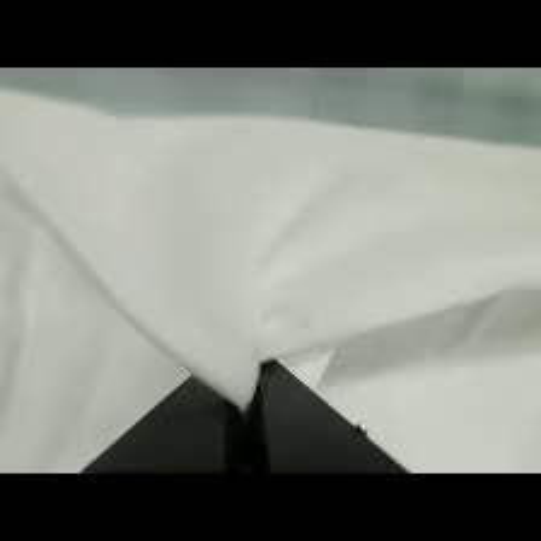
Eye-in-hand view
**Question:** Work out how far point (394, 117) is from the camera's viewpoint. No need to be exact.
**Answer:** ~33 cm

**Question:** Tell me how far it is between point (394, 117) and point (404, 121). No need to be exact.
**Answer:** ~1 cm

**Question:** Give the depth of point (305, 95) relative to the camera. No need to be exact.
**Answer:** ~29 cm

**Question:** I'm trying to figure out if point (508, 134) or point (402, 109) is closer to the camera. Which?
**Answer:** point (402, 109)

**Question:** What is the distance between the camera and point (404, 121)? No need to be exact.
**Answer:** ~34 cm

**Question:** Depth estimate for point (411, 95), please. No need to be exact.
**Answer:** ~34 cm

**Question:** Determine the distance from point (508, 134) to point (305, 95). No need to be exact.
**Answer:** ~17 cm

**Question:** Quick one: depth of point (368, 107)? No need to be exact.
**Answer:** ~32 cm

